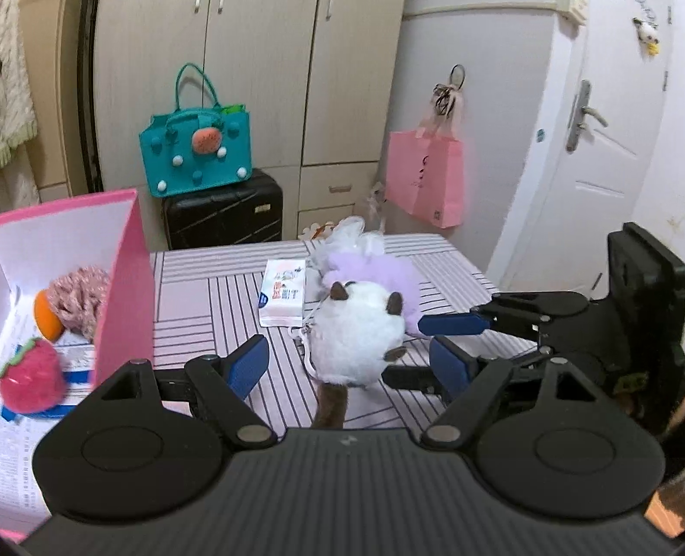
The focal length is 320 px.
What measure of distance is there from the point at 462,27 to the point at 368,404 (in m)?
1.05

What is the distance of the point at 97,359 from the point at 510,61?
959 mm

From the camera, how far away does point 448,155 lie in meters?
0.83

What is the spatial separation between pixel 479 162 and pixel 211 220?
76.4 centimetres

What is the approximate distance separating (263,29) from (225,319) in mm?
927

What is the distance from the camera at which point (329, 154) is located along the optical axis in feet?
3.73

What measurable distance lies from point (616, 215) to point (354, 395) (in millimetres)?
1420

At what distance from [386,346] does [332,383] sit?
49 mm

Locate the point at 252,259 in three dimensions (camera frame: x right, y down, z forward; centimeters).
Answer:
(-10.6, -2.1, 37.3)

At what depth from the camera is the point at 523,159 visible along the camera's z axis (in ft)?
2.23

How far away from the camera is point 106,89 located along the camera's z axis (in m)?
0.62

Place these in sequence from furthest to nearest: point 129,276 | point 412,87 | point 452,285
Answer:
point 412,87 → point 452,285 → point 129,276

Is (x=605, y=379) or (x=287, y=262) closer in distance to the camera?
(x=605, y=379)

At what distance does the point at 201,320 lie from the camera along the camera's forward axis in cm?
28.5

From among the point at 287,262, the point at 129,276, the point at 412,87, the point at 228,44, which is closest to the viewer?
the point at 129,276

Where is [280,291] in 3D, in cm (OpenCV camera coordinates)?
(-5.9, 1.3, 30.2)

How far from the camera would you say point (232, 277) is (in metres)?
0.34

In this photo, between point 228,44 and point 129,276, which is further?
point 228,44

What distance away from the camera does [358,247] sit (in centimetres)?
35.0

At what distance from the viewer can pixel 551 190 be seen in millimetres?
766

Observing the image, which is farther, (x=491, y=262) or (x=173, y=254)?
(x=491, y=262)

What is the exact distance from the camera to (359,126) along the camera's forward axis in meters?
1.13

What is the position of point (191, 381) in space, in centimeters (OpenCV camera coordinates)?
(-4.4, 3.1, 8.4)
